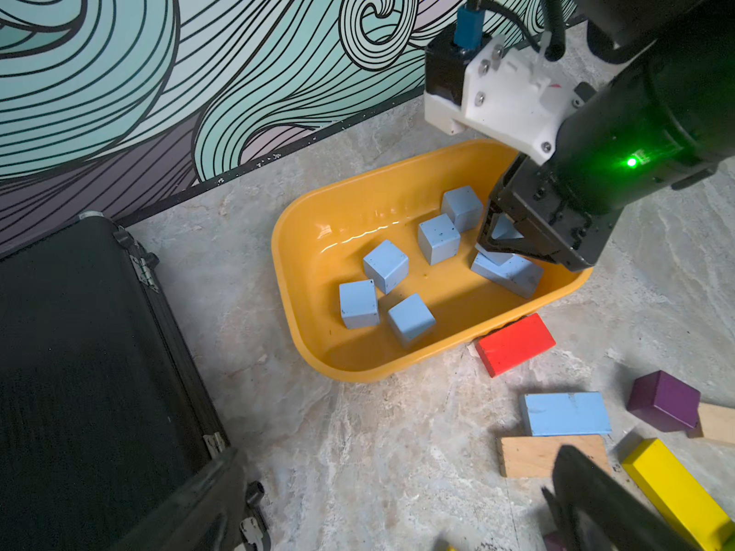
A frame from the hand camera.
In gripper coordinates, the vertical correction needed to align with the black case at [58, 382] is 61 millimetres down.
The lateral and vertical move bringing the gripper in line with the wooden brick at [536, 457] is 101 millimetres right and 122 millimetres down.
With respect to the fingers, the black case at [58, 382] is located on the left.
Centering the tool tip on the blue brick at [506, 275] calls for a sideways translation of 101 millimetres right.
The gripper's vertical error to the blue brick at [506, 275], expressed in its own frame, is 39 millimetres down.
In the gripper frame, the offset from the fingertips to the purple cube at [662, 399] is 194 millimetres right, 87 millimetres down and 103 millimetres forward.
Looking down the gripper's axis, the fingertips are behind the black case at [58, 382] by 92 millimetres.
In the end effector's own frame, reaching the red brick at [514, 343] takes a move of 99 millimetres right, 76 millimetres down and 150 millimetres forward.
